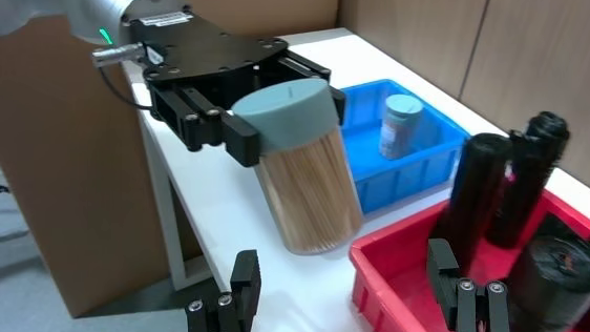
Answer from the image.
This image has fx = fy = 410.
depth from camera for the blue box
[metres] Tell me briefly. 0.47 m, roughly.
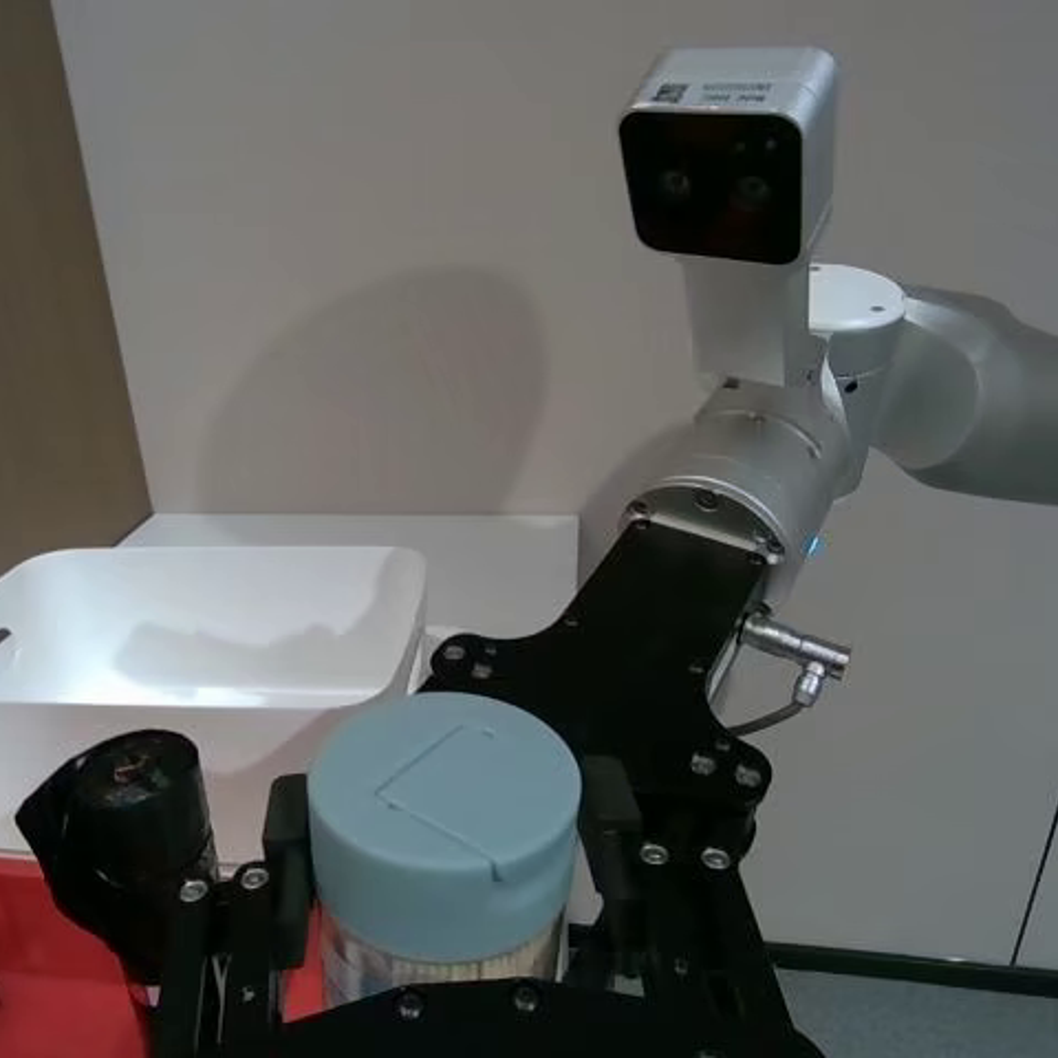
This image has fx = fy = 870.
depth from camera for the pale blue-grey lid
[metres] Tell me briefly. 0.16 m, roughly.
